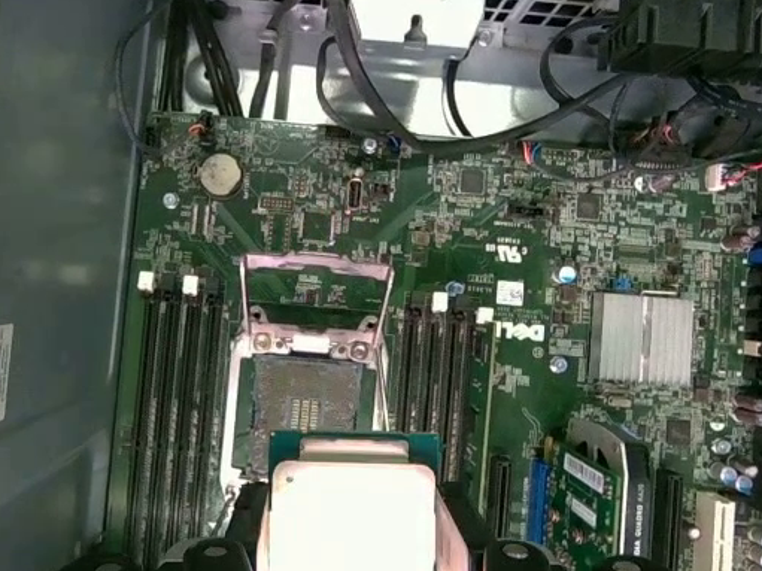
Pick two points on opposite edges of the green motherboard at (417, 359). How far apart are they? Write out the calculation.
Physical size ≈ 29.8 cm
Opposite edges: (124, 335), (734, 386)
Apparent size = √((734 − 124)² + (386 − 335)²) = 612 px
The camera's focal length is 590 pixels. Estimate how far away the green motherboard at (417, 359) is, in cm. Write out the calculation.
Depth = focal length × physical size / apparent size = 590 × 29.8 / 612 = 28.7 cm
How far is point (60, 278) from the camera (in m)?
0.215
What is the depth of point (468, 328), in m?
0.281
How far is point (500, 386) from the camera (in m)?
0.287
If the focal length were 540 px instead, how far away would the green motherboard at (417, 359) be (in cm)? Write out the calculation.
Depth = focal length × physical size / apparent size = 540 × 29.8 / 612 = 26.3 cm
